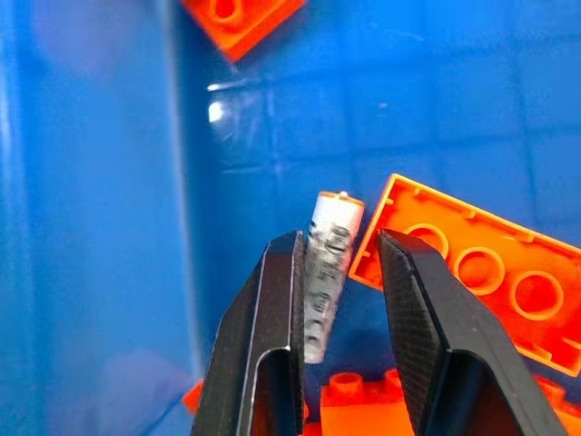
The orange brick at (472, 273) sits 4 in from the camera.
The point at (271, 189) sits 5 in from the camera.
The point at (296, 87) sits 5 in from the camera.
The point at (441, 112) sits 5 in from the camera.
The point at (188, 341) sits 5 in from the camera.
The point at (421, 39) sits 5 in from the camera.
